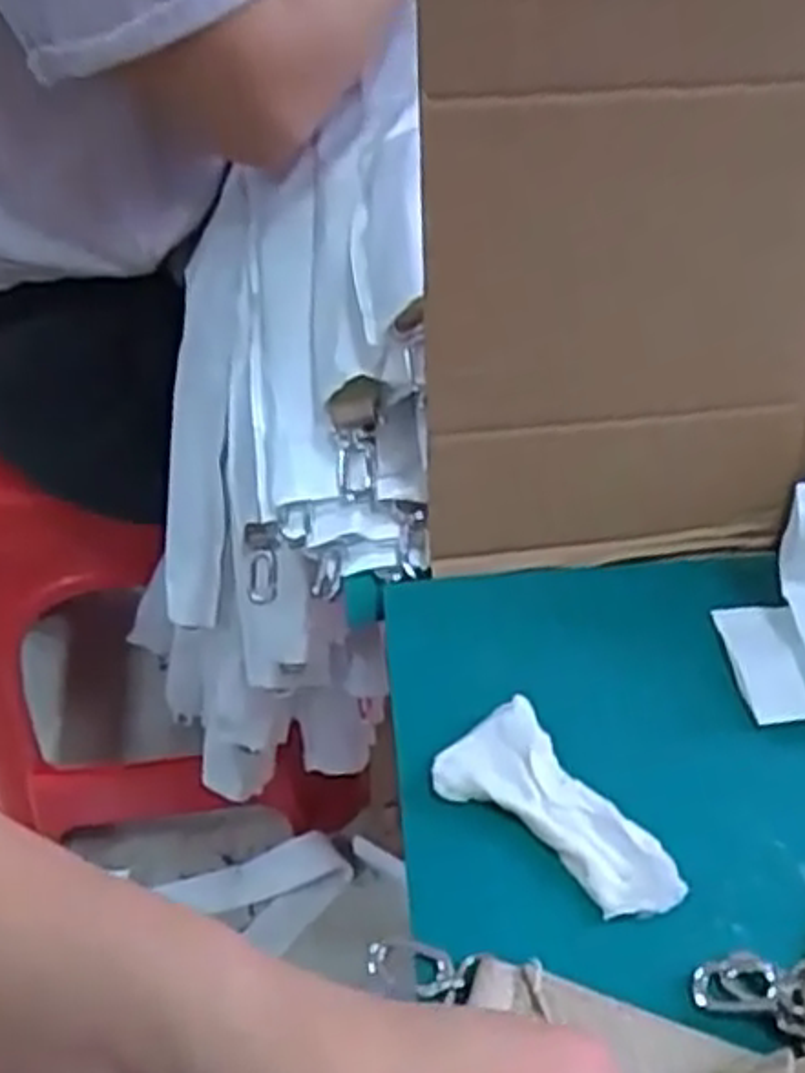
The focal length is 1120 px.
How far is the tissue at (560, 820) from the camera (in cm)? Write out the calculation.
Edge pixels: (480, 721), (658, 914)
Actual size ≈ 9.5 cm
Size in pixels = √((658 − 480)² + (914 − 721)²) = 263 px
Depth = focal length × actual size ÷ size in pixels = 1120 × 9.5 ÷ 263 = 40.5 cm
